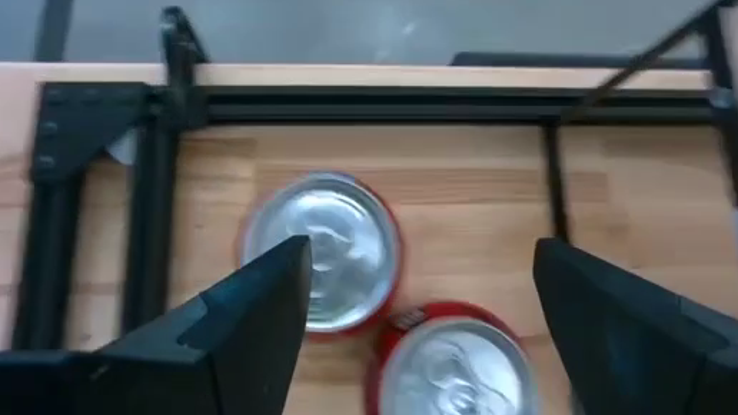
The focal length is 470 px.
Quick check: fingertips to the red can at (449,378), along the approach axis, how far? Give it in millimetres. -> Roughly 26 mm
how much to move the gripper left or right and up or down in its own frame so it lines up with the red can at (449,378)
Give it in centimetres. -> Right 1.3 cm, down 6.1 cm
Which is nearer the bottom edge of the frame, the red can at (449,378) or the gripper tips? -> The red can at (449,378)
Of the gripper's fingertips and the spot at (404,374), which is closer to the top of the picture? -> The gripper's fingertips
